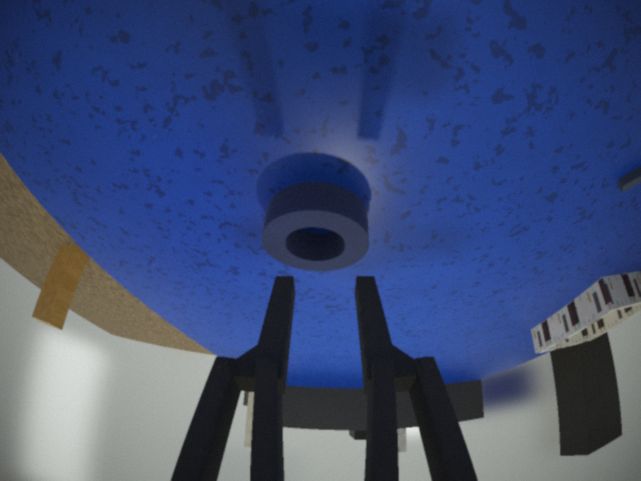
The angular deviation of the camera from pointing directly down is 56 deg.
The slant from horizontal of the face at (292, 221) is 0 deg.
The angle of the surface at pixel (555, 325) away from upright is 0 deg.
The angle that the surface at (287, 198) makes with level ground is 90 deg.
